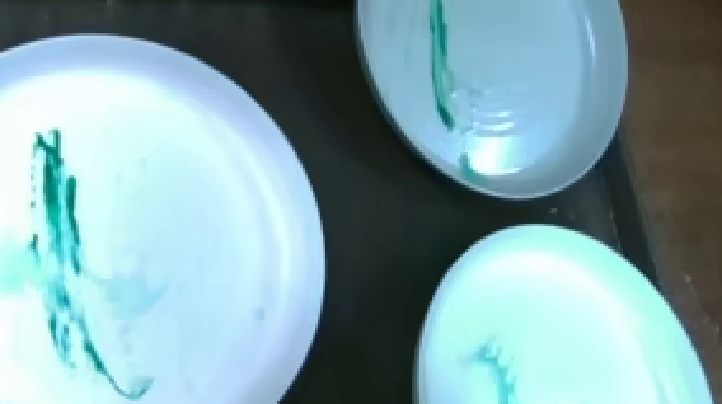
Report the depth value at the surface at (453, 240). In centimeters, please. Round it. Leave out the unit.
44

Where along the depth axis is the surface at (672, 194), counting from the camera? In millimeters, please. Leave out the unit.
530

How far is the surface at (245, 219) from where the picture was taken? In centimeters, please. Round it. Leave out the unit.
38

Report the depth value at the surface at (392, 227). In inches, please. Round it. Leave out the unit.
17

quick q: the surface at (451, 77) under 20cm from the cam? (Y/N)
N.

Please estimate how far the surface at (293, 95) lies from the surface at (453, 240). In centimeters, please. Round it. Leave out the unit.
11

